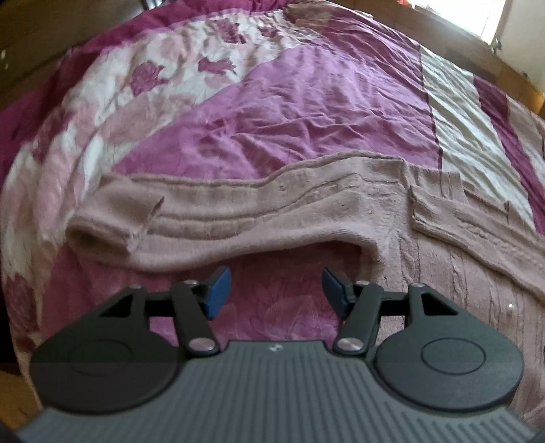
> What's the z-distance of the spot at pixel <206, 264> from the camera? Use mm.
197 millimeters
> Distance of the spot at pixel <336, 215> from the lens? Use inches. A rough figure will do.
9 inches
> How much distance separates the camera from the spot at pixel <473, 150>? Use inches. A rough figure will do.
17 inches
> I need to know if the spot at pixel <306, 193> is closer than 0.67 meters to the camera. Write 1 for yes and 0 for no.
1
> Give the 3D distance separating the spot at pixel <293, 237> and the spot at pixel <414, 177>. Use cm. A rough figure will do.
25 centimeters
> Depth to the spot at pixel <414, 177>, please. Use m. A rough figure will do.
0.34 meters
